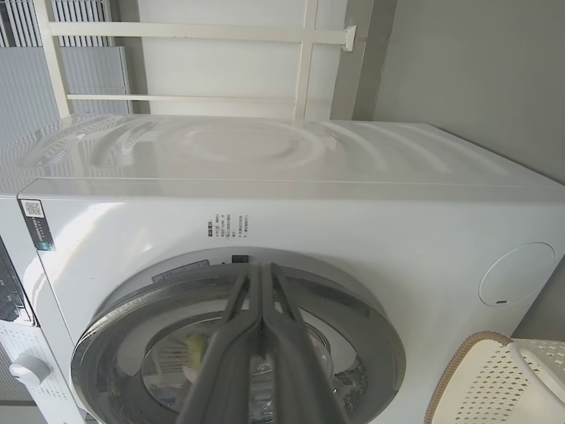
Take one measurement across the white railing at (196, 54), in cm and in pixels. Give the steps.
Physical span ≈ 75.4 cm
Edge pixels: (45, 54), (311, 54)
Apparent span = 311 - 45 = 266 px
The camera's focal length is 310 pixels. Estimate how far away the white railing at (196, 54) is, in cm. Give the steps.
Depth = focal length × physical span / apparent span = 310 × 75.4 / 266 = 87.9 cm
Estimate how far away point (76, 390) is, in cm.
42.0
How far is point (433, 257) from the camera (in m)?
0.360
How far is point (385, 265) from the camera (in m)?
0.368
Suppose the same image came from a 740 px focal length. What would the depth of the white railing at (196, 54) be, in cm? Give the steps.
Depth = focal length × physical span / apparent span = 740 × 75.4 / 266 = 209.8 cm
